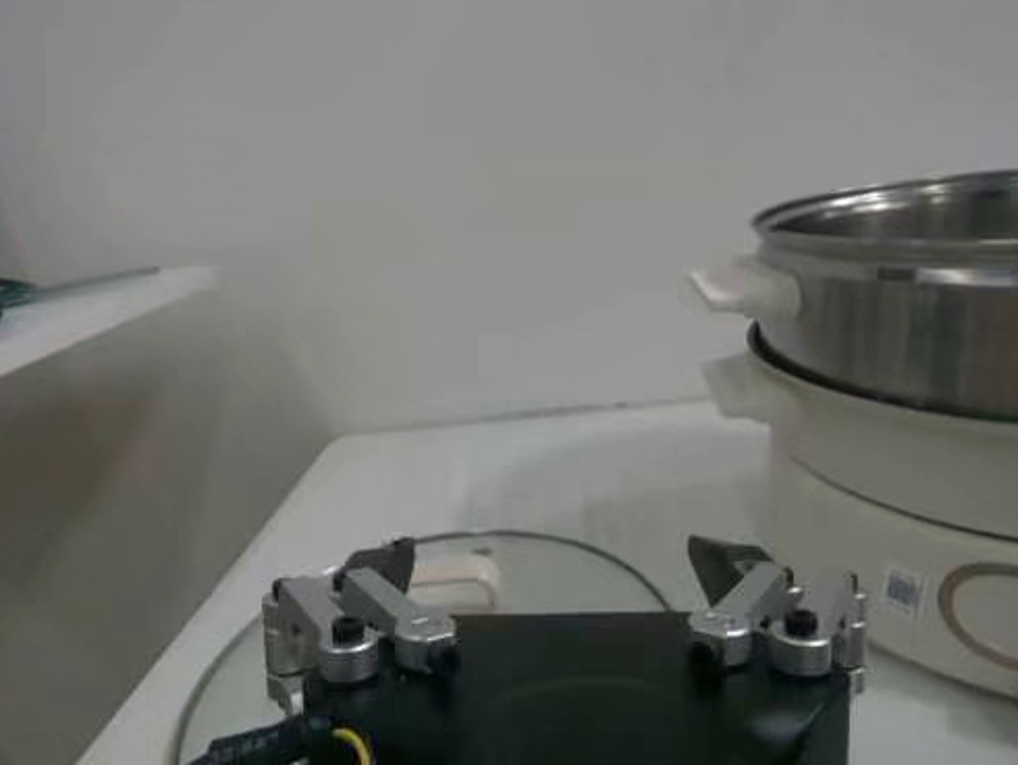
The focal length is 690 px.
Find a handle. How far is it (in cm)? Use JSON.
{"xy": [744, 287], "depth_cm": 35.0}
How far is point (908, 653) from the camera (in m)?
0.34
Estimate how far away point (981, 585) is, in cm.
29.9
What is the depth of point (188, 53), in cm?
64.3
